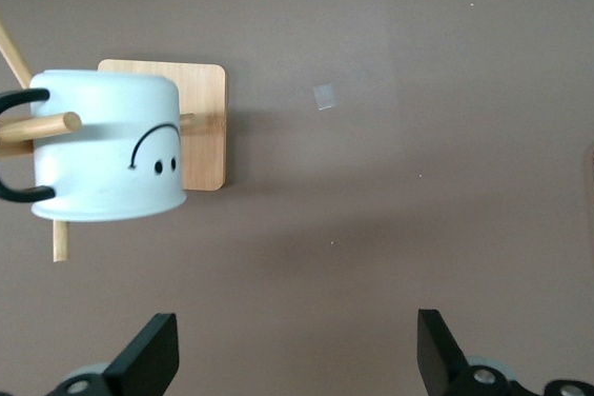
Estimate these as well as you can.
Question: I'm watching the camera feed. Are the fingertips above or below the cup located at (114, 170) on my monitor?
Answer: below

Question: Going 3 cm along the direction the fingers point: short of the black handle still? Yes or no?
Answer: yes

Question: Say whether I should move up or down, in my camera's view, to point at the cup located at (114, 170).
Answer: up

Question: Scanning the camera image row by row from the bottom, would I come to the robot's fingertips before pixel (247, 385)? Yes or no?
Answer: no

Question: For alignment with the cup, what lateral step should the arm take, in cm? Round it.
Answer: left 11 cm

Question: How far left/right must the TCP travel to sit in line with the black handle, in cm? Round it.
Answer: left 16 cm

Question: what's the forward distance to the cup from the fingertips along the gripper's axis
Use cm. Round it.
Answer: 7 cm

